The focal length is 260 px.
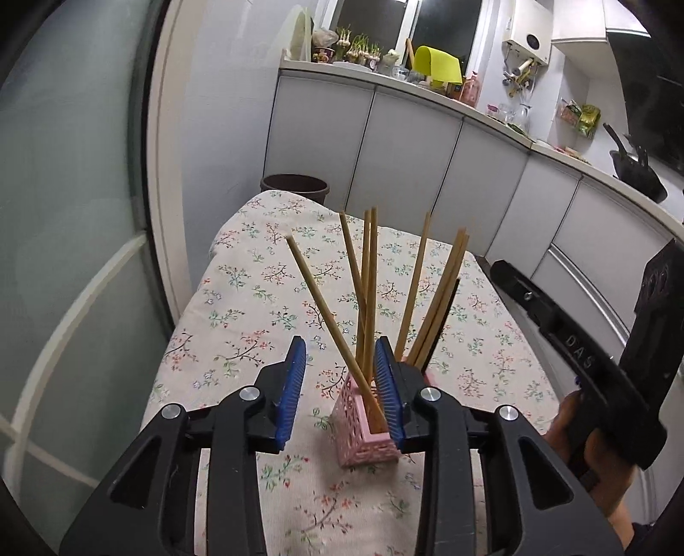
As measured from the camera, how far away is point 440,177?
106.1 cm

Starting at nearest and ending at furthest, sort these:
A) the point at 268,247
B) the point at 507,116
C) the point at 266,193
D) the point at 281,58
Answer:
the point at 268,247 → the point at 266,193 → the point at 281,58 → the point at 507,116

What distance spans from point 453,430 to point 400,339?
0.511 ft

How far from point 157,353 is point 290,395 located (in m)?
0.339

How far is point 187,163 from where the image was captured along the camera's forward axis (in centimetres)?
46.2

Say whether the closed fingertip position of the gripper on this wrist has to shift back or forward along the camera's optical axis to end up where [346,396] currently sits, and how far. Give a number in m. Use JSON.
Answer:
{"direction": "forward", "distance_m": 0.085}

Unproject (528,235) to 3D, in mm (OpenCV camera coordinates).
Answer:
(834, -203, 958)

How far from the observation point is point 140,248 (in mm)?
235

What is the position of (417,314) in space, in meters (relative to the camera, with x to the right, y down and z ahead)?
(0.130, 0.058, 0.438)

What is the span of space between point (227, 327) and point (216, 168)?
0.507 meters

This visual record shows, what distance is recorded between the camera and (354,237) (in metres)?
0.593

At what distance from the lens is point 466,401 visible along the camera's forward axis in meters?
0.308

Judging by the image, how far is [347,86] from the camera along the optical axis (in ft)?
2.769

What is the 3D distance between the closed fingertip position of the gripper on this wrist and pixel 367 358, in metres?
0.073

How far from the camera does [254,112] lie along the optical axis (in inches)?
29.13

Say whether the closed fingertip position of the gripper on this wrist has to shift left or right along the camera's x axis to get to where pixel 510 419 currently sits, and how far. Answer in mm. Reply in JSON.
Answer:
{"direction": "right", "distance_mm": 53}

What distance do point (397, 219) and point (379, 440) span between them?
1.137 m

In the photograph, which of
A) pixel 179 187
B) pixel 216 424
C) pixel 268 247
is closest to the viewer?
pixel 216 424

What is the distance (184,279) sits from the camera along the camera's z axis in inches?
13.70

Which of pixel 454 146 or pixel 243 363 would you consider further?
pixel 454 146

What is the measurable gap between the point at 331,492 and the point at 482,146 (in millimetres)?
1280

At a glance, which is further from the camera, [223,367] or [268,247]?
[268,247]

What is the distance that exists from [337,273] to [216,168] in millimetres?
469

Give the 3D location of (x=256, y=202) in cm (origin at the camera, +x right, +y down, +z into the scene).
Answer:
(-19.2, -17.6, 55.3)

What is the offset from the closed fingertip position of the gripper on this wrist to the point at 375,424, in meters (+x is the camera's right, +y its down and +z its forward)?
(0.025, 0.072, 0.043)

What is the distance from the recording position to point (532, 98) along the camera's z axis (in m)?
1.073

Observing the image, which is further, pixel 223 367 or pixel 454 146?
pixel 454 146
